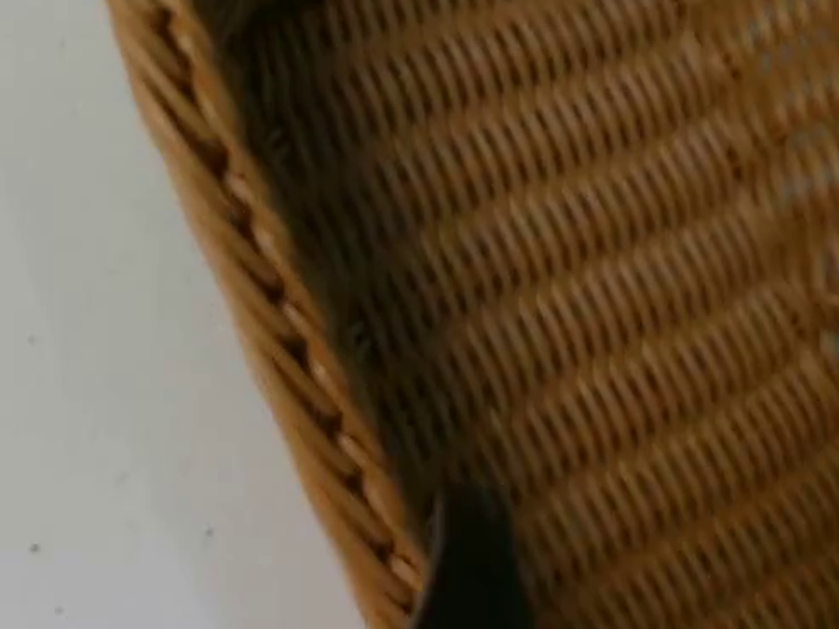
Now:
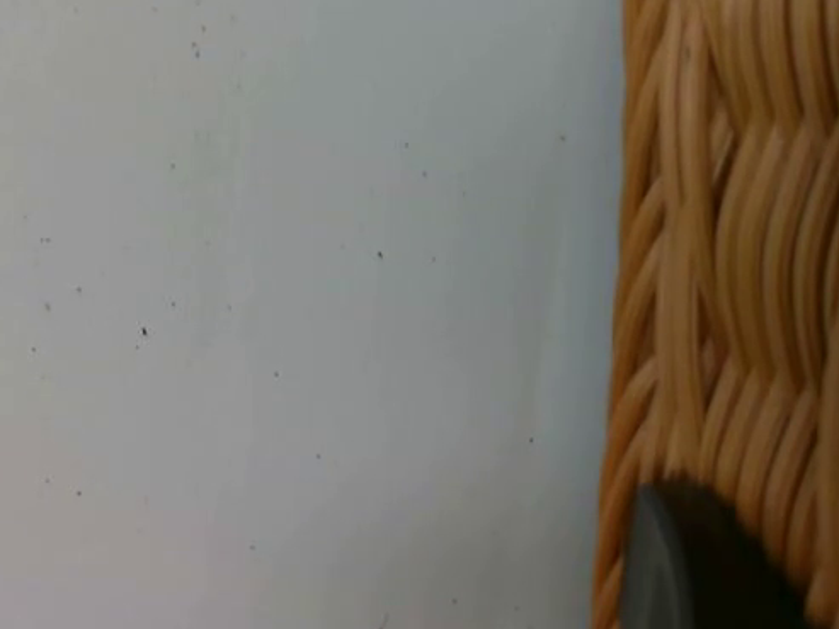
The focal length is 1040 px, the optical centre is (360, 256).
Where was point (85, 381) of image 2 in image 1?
[179, 574]
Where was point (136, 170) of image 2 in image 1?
[192, 408]
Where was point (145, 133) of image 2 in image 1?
[194, 380]
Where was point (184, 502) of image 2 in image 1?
out of view
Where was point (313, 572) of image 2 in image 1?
out of view
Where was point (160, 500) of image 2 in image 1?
out of view
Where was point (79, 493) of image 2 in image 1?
out of view
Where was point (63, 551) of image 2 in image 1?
out of view
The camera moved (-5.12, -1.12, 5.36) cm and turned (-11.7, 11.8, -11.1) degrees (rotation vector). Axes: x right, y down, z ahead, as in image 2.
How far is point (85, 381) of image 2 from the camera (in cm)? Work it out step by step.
In image 1: (179, 574)
Lens distortion: small
Without the rotation = (179, 574) rotated by (11.7, -11.8, 11.1) degrees = (-81, 303)
Disparity in x = -81 - 85 = -166 px
Pixels from centre = -81 - 360 = -441 px
Depth = (focal length · move right - pixels from centre · move ahead) / disparity = (1040 · (-5.12) - (-441) · 5.36) / (-166) = (-5324.8 - (-2363.76)) / (-166) = -2961.04 / (-166) = 17.8 cm
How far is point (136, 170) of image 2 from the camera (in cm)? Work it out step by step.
In image 1: (192, 408)
Lens distortion: small
Without the rotation = (192, 408) rotated by (11.7, -11.8, 11.1) degrees = (-43, 139)
Disparity in x = -43 - 136 = -179 px
Pixels from centre = -43 - 360 = -403 px
Depth = (focal length · move right - pixels from centre · move ahead) / disparity = (1040 · (-5.12) - (-403) · 5.36) / (-179) = (-5324.8 - (-2160.08)) / (-179) = -3164.72 / (-179) = 17.7 cm
